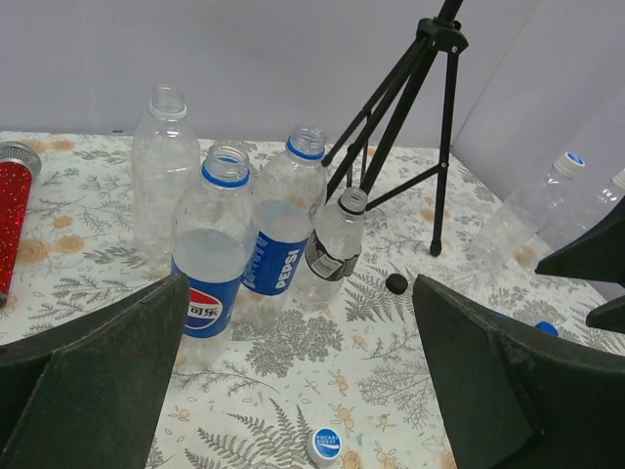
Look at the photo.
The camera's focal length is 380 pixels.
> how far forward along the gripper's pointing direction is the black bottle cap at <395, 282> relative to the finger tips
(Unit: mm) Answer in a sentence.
Along where the gripper points, the separation between its tips and the black bottle cap at <395, 282> is 213 millimeters.
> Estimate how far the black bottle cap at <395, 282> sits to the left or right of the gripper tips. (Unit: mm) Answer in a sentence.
The left/right gap between the gripper fingers and the black bottle cap at <395, 282> measures 127 millimeters right.
